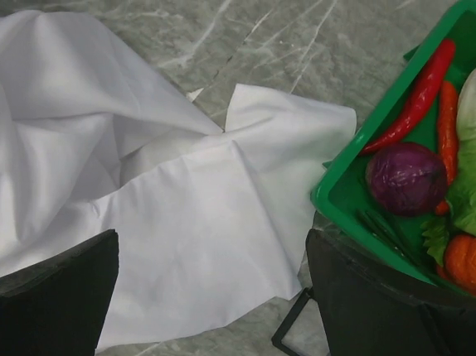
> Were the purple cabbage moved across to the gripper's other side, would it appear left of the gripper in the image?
yes
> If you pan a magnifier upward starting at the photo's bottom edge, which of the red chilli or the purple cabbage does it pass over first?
the purple cabbage
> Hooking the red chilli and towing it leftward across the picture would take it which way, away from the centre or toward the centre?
toward the centre
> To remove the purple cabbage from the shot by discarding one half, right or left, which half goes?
right
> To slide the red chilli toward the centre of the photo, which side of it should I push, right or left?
right
